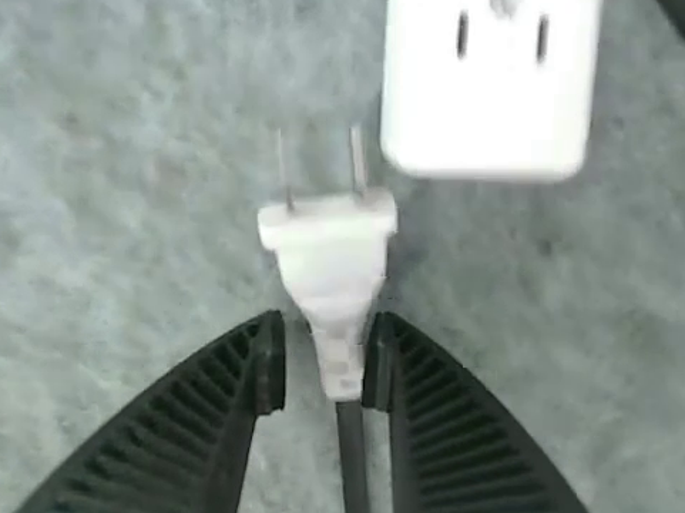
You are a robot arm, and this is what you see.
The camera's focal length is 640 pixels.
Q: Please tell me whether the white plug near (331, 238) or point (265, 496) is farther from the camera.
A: point (265, 496)
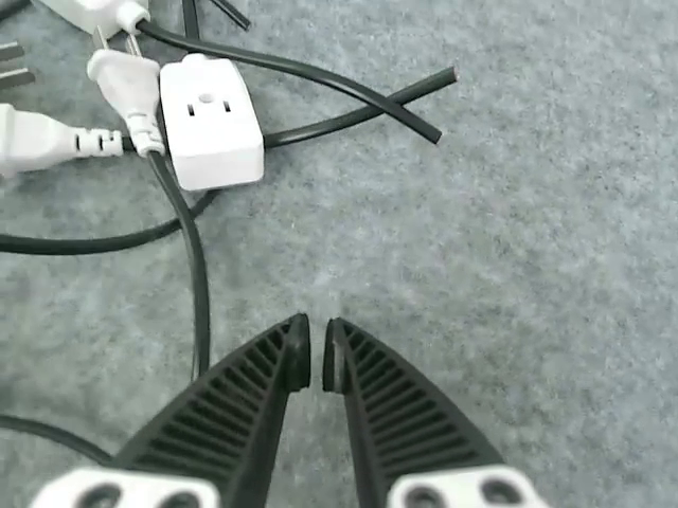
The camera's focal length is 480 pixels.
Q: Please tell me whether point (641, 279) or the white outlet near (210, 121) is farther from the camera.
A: point (641, 279)
